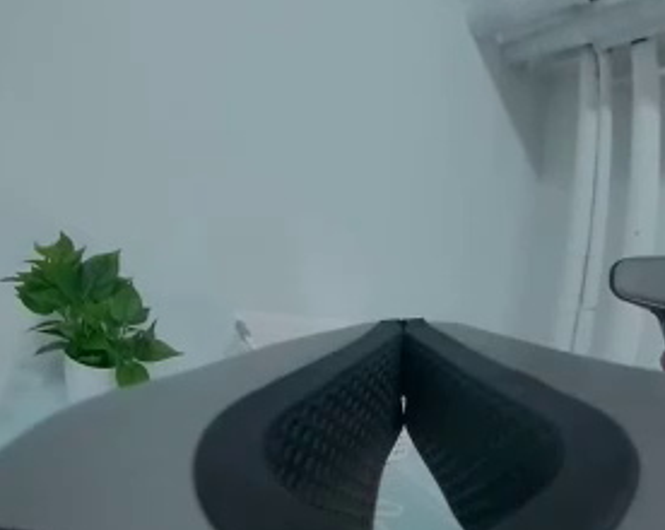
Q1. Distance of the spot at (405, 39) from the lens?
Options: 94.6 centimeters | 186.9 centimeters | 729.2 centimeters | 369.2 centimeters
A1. 94.6 centimeters

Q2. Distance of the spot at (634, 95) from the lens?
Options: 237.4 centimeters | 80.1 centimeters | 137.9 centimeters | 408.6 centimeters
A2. 80.1 centimeters

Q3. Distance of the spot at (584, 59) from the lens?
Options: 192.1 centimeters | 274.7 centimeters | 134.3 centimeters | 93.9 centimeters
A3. 93.9 centimeters

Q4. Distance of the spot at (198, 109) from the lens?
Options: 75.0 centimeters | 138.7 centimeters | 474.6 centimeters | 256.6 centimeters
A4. 75.0 centimeters

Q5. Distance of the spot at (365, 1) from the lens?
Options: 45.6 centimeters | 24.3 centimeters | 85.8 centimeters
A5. 85.8 centimeters

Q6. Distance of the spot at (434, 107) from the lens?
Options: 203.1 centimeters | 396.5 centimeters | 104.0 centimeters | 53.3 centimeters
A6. 104.0 centimeters

